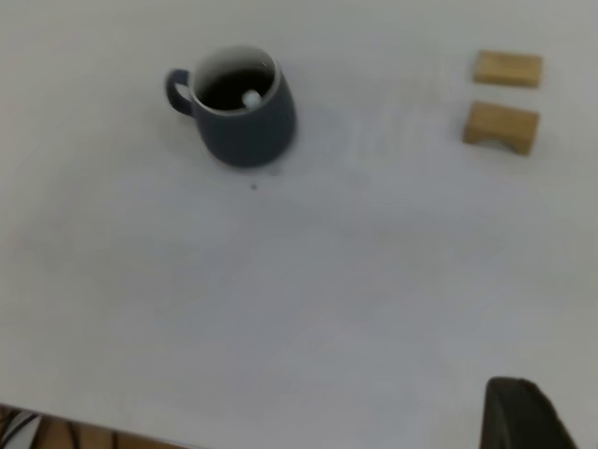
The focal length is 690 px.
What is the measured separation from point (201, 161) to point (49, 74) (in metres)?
0.203

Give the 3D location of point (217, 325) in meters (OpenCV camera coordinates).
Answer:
(-0.069, 0.086, 0.586)

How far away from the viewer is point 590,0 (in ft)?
2.335

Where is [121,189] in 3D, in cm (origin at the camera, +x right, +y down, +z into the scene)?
(-16.9, -3.3, 65.7)

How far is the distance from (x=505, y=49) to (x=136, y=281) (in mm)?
421

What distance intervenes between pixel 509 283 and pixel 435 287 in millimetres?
61

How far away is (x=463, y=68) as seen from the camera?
27.04 inches

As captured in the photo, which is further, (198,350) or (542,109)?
(542,109)

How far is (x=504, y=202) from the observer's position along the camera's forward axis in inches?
24.27

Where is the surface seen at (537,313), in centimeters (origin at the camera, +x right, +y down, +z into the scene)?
(19.4, 7.2, 56.7)

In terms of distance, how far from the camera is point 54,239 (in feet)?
2.094

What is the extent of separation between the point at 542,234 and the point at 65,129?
464 mm

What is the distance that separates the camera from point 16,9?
77.1 cm

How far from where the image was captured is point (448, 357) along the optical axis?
556 mm

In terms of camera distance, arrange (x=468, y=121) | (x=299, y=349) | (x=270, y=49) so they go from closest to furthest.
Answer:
(x=299, y=349) < (x=468, y=121) < (x=270, y=49)

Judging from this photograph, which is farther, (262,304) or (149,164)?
(149,164)

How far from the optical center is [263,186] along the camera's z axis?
64.5 cm

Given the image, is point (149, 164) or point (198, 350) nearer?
point (198, 350)

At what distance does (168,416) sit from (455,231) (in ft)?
0.947

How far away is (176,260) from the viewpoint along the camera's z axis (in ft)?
2.026

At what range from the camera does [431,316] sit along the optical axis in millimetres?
573

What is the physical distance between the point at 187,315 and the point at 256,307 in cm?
6.0

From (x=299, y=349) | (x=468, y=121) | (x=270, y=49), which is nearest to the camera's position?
(x=299, y=349)
